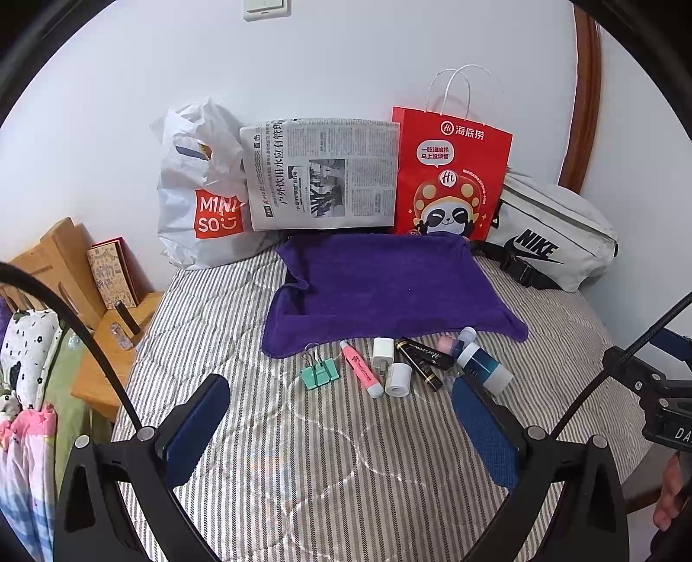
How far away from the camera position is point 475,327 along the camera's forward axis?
359 millimetres

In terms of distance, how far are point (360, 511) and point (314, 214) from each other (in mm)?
432

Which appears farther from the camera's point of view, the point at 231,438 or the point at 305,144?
the point at 305,144

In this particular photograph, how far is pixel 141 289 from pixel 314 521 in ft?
2.624

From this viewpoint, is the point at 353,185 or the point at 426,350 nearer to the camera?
the point at 426,350

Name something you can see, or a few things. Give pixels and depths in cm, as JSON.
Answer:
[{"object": "green binder clip", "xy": [320, 375], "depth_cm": 30.5}, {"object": "striped bed", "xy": [303, 467], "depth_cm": 23.0}]

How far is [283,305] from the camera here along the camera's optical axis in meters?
0.349

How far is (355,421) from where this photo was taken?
27.1 cm

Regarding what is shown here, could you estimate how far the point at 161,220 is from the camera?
0.388 metres

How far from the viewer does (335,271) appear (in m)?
0.454

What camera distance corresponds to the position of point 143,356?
1.044 ft

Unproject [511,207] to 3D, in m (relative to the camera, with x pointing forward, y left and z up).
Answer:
(0.448, -0.359, 0.194)

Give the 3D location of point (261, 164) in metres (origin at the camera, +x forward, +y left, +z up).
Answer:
(0.383, 0.129, 0.223)

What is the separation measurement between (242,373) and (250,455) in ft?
0.358

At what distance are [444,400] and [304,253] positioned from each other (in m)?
0.334

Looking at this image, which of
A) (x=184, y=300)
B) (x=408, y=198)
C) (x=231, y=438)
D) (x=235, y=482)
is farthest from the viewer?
(x=408, y=198)

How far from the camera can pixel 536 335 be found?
35.4 cm

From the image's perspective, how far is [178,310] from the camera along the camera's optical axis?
1.278 feet
